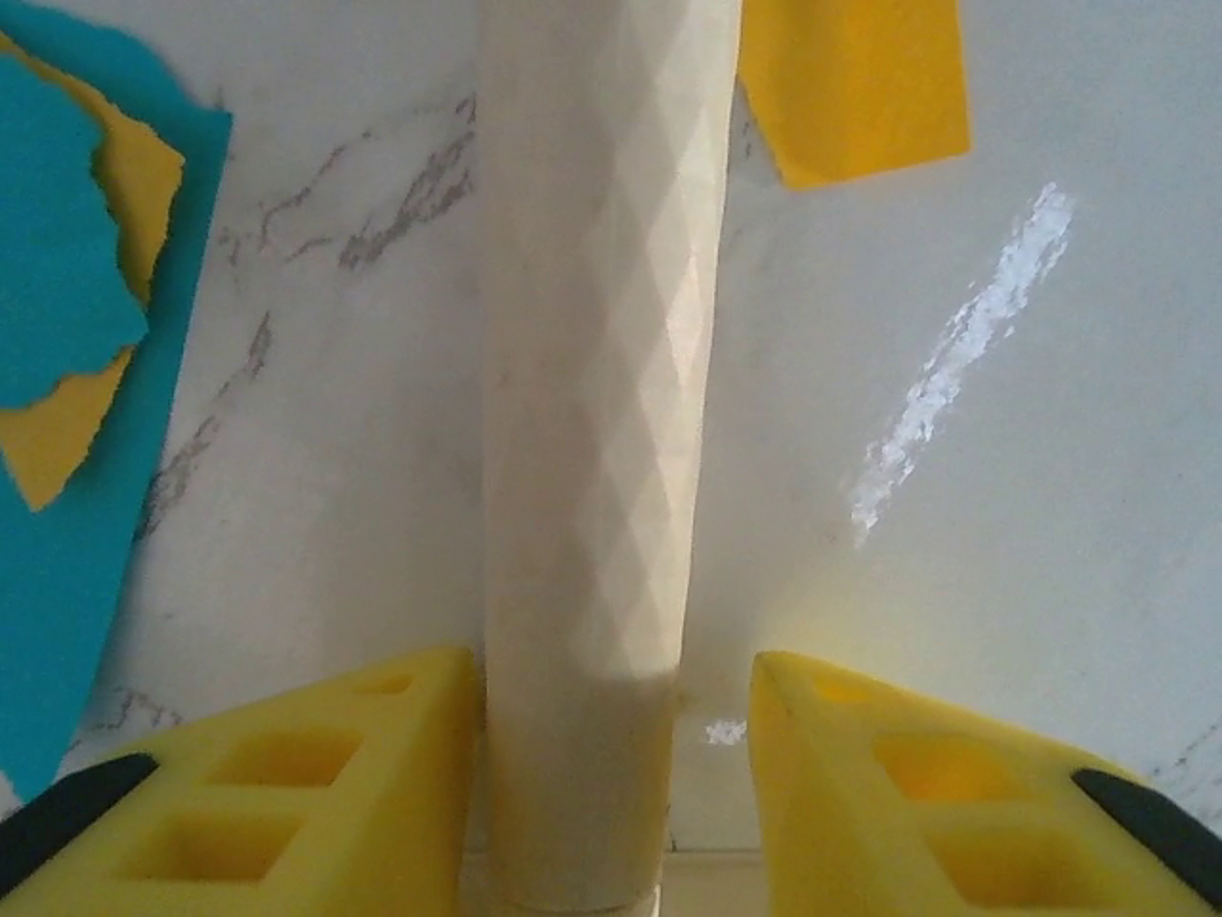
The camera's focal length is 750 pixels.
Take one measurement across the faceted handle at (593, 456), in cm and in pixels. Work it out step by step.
Actual size ≈ 2.1 cm
Endpoints: (483, 452), (699, 461)
Size in pixels = √((699 - 483)² + (461 - 452)²) = 216 px
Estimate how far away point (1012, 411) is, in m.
0.09
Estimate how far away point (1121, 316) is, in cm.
8.3
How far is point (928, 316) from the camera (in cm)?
8.2
